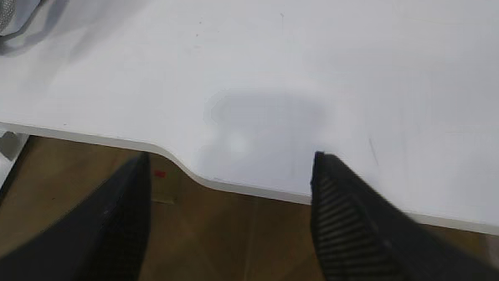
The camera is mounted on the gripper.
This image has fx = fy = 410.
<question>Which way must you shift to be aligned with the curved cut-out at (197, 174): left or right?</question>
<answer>left</answer>
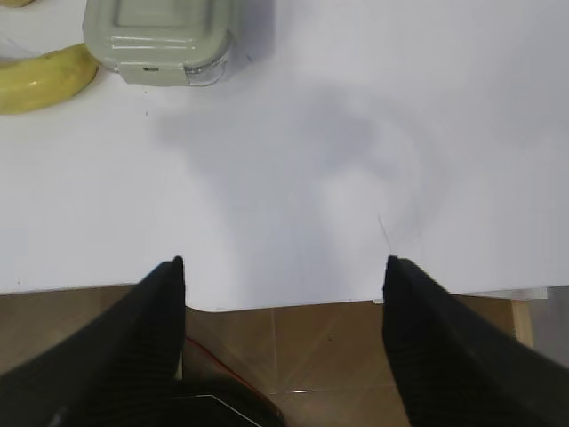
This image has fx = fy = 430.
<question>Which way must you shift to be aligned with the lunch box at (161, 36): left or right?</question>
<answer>left</answer>
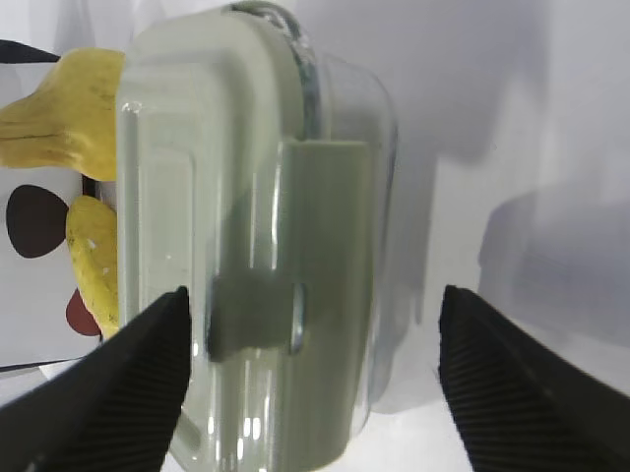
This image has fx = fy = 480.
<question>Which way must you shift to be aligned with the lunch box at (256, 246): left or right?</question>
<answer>left</answer>
